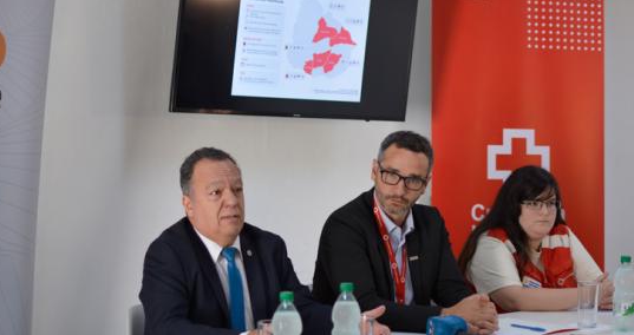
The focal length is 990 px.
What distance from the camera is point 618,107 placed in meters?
5.68

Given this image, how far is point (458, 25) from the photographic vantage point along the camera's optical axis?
16.4ft

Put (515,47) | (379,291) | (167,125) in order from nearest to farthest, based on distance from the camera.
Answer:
(379,291) < (167,125) < (515,47)

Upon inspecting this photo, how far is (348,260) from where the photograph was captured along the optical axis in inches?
136

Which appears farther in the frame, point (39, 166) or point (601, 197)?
point (601, 197)

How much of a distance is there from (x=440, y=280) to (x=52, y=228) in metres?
1.54

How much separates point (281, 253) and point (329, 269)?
377 millimetres

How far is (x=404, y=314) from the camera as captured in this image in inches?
125

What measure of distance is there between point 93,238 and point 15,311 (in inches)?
28.1

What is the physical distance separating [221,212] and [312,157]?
184 centimetres

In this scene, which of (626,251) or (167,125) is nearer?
(167,125)

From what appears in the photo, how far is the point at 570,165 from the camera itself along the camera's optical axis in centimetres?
523

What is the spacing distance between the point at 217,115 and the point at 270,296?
5.06 feet

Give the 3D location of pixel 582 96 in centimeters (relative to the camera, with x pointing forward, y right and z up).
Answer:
(526, 142, 38)

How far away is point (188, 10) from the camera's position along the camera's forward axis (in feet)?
13.4

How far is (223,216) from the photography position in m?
2.98

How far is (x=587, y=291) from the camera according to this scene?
10.8ft

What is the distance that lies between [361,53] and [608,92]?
5.78ft

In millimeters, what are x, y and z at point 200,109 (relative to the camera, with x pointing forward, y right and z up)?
(4201, -495, 248)

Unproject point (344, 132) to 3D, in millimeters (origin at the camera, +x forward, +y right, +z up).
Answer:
(4915, 135, 173)

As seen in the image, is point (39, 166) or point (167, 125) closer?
point (39, 166)

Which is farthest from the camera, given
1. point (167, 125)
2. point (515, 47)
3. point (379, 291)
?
point (515, 47)

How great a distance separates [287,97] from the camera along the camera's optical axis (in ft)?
14.7
